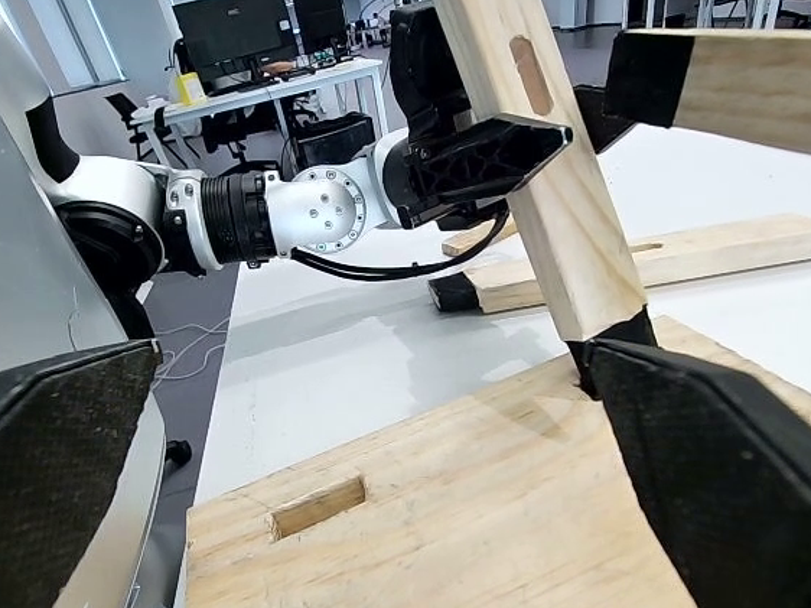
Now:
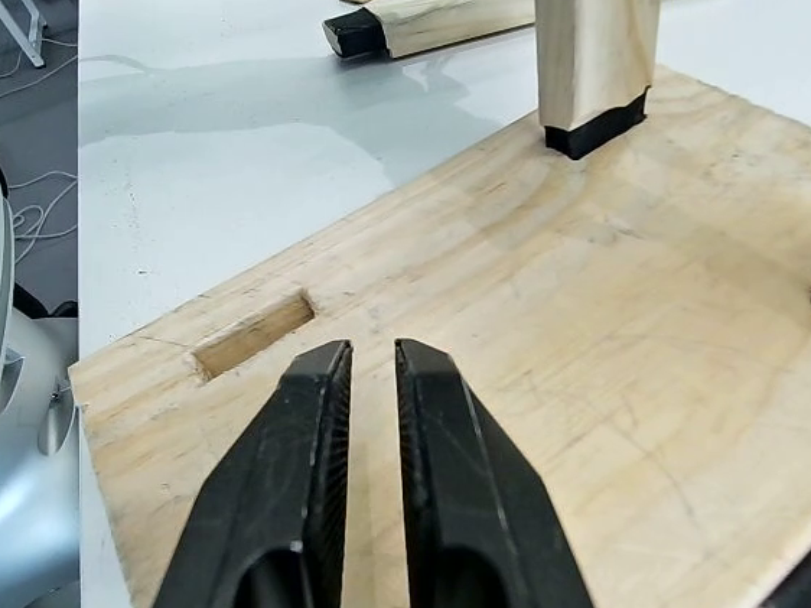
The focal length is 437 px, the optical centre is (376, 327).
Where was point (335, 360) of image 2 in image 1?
on the gripper
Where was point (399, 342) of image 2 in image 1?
moved
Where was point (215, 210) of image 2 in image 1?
[314, 442]
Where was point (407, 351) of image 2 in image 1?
on the gripper
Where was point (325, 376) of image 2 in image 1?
on the gripper
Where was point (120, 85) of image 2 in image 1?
[261, 308]
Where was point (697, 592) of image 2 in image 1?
out of view
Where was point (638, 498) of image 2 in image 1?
out of view
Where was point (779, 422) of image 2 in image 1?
out of view
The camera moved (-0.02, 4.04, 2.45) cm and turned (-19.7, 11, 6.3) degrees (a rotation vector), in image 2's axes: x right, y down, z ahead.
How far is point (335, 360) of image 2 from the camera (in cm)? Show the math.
In image 1: it moves with the camera, so can't triangulate
Estimated depth ≈ 8.4 cm
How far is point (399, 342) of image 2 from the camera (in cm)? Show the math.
In image 1: it moved, so can't triangulate
Estimated depth ≈ 9.2 cm
